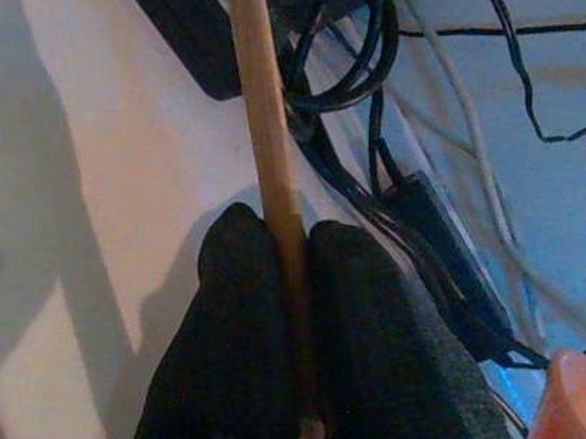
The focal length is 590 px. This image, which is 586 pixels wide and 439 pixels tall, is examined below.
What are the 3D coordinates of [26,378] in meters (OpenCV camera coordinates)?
(-0.042, 0.025, 0.090)

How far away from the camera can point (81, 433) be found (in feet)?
0.309

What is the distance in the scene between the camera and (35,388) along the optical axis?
91 mm

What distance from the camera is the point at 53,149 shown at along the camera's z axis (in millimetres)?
121

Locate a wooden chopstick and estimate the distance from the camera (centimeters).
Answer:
(249, 40), 9.7 centimeters

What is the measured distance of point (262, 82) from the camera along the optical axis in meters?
0.097

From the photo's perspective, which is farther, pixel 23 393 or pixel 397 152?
pixel 397 152

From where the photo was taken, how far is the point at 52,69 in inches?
5.24

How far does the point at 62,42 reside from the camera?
0.142 metres

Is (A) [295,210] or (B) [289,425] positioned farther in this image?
(A) [295,210]

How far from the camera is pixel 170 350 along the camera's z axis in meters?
0.071

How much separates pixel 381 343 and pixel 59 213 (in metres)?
0.075

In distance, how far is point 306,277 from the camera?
91mm

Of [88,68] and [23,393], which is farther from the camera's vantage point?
[88,68]

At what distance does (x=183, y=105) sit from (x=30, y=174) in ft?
0.277

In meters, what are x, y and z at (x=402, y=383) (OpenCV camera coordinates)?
(0.012, 0.017, 0.063)

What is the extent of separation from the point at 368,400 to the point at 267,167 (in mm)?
45

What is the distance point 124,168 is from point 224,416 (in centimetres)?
9.4
